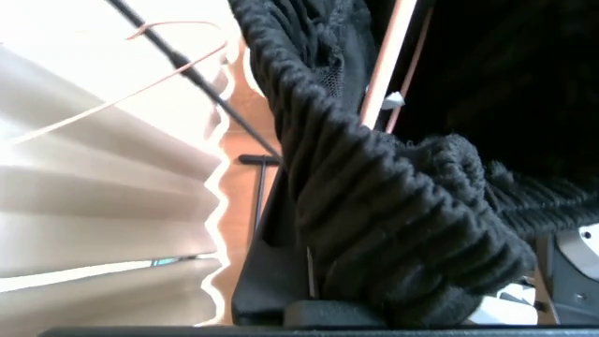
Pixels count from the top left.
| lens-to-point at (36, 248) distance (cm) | 56.6 |
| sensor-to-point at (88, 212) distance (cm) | 67.0 |
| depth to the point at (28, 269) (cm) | 55.7 |
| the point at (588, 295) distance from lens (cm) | 30.2 |
